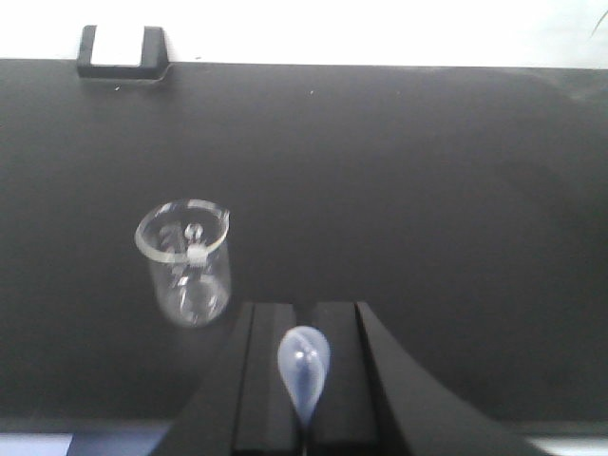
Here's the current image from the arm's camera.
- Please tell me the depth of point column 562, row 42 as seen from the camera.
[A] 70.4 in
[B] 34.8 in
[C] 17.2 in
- B
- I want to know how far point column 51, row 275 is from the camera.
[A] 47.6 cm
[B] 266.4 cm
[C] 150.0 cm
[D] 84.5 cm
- A
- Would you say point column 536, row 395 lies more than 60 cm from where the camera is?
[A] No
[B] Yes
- A
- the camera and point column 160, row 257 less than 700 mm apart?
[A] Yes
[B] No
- A
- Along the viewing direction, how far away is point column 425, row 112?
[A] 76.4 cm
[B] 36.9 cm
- A
